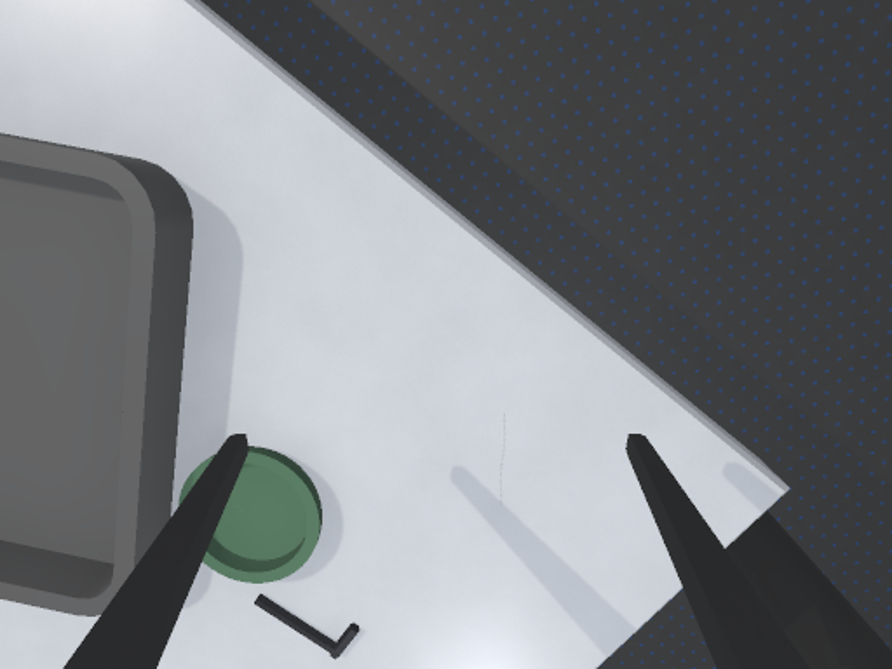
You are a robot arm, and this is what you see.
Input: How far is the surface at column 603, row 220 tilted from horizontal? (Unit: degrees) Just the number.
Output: 0
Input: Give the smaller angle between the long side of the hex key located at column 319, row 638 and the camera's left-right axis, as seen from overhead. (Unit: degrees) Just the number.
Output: 35
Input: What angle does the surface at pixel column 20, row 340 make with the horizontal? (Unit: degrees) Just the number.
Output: 0
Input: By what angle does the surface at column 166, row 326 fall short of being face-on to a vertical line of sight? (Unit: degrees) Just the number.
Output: 90
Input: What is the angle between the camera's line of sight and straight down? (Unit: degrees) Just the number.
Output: 13
